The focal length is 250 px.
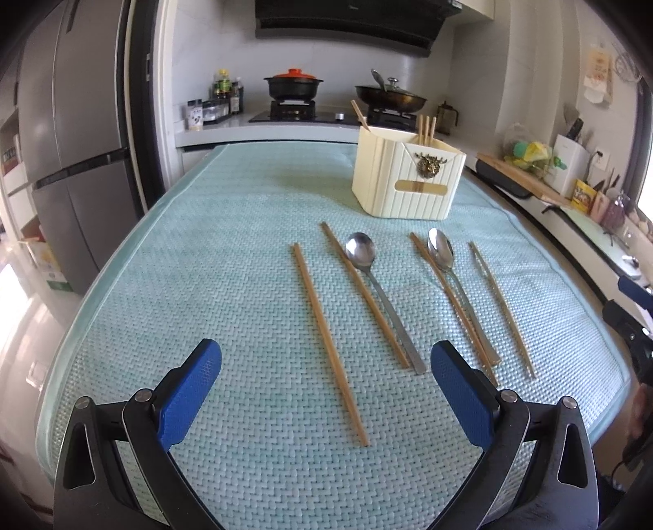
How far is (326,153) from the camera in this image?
2.083 ft

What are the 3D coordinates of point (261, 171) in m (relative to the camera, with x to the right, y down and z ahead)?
(-0.137, -0.214, 0.508)

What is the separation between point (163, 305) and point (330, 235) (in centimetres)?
21.8

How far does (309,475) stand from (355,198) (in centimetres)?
40.6

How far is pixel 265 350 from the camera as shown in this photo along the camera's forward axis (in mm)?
195

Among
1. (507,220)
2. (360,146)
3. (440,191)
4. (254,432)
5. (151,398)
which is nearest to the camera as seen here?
(151,398)

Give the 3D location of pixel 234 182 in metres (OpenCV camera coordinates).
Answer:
(-0.178, -0.173, 0.455)

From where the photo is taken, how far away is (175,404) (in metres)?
0.064

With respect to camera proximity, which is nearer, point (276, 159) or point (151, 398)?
point (151, 398)

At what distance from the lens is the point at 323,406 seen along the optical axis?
0.161 m

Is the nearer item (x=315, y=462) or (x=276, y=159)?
(x=315, y=462)

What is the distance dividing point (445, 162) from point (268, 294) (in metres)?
0.310

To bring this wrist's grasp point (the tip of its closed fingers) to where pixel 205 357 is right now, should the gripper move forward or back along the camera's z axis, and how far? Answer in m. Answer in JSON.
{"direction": "back", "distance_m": 0.036}

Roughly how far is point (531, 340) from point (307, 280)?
27.1 cm

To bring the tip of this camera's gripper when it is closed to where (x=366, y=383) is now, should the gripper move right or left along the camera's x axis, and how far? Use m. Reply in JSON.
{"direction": "right", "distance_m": 0.032}

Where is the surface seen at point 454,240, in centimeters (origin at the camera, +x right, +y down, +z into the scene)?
(19.6, -4.4, 34.5)

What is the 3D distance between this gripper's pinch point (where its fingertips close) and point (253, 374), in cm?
8.4

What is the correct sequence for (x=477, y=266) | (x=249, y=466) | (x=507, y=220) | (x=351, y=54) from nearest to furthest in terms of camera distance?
(x=249, y=466), (x=477, y=266), (x=507, y=220), (x=351, y=54)

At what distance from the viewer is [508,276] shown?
29.6cm

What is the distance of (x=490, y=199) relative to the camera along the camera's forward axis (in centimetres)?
53.9

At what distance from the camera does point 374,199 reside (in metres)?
0.364

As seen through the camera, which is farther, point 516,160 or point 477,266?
point 516,160

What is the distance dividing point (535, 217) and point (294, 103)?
954 mm

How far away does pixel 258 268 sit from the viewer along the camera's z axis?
0.889 feet

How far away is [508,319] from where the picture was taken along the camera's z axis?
23.2 centimetres

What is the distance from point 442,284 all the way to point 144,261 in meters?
0.364

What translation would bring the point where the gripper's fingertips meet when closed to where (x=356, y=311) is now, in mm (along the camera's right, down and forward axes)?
(30, 4, 103)
